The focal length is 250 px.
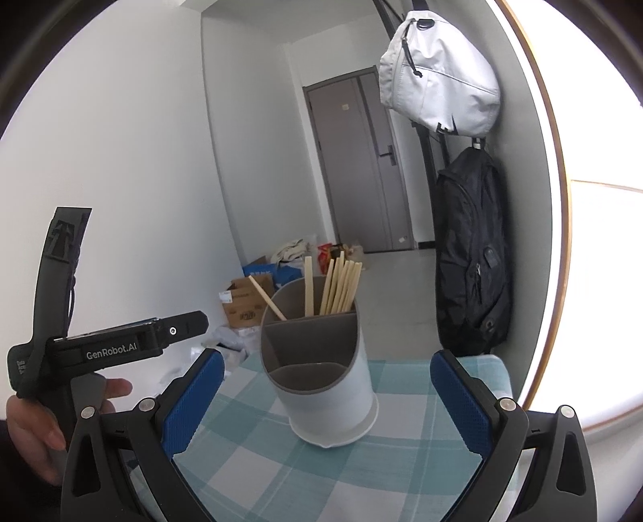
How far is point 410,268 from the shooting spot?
6.324 feet

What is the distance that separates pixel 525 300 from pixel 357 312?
0.329m

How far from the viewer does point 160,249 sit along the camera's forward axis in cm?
94.6

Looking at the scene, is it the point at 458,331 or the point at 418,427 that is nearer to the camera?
the point at 418,427

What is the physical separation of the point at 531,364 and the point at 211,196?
4.915 ft

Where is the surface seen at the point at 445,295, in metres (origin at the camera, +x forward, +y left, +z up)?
(0.472, -0.238, -0.035)

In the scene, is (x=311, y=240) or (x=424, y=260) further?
(x=311, y=240)

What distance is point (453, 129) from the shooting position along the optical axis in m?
0.349

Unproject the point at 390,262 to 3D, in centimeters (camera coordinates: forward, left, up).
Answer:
(217.7, -54.5, 14.5)

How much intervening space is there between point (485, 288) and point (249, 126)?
1838 millimetres

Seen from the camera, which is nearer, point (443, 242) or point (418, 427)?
point (418, 427)

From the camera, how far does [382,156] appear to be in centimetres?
219.4

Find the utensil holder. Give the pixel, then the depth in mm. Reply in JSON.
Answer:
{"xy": [321, 378], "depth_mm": 233}

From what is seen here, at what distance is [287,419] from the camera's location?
0.295 meters

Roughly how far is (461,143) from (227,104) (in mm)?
1487

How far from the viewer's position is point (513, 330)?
1.300 feet

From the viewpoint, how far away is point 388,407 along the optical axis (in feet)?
0.933

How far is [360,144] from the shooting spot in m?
2.221
